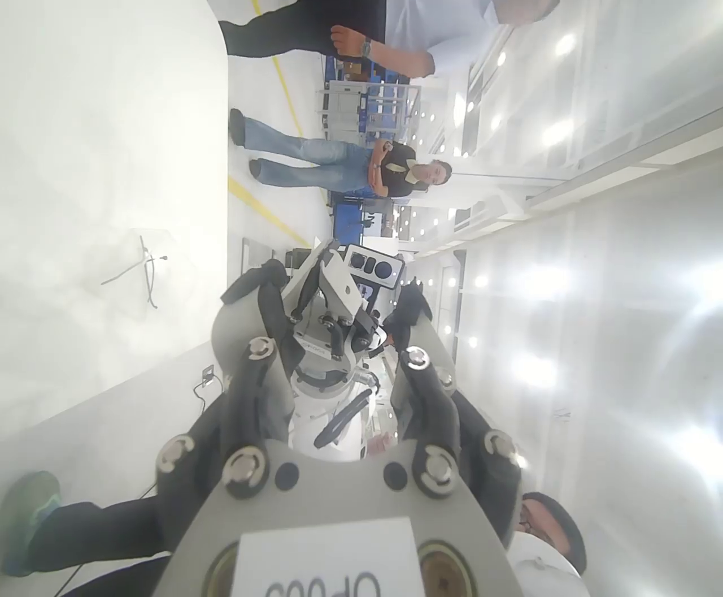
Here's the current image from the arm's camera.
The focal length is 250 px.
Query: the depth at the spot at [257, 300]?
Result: 0.105 meters from the camera.
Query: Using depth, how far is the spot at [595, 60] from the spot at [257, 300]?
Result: Estimated: 5.780 meters.
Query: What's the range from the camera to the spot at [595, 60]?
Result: That's 3.446 meters.
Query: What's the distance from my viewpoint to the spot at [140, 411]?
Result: 1.160 meters or so.
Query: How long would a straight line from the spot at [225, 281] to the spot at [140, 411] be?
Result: Best guess: 1.079 meters.
